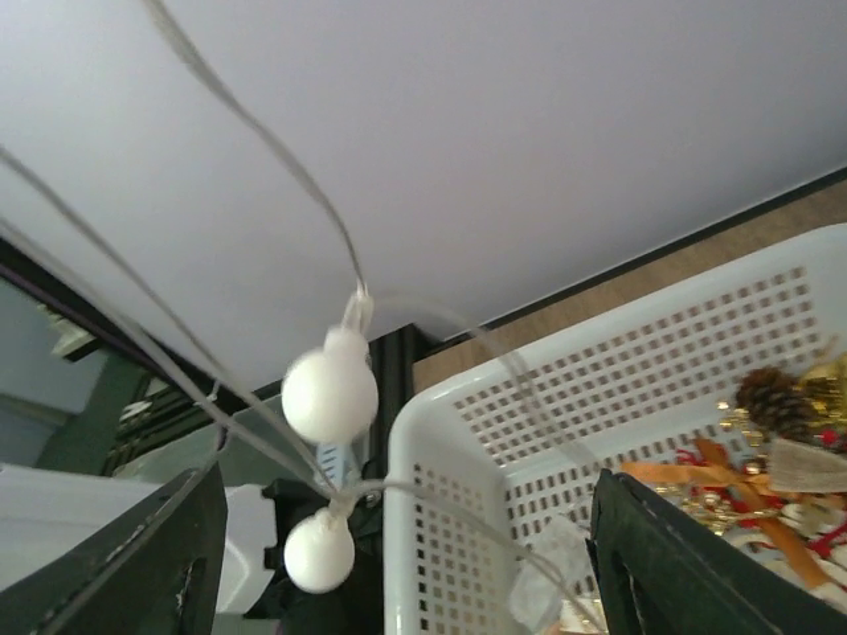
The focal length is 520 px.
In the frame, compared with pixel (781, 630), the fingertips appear higher.
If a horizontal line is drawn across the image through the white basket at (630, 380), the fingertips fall below it.
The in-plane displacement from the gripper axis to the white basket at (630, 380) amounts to 5.8 inches right and 5.1 inches down.
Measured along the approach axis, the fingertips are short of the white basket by 9.9 inches.
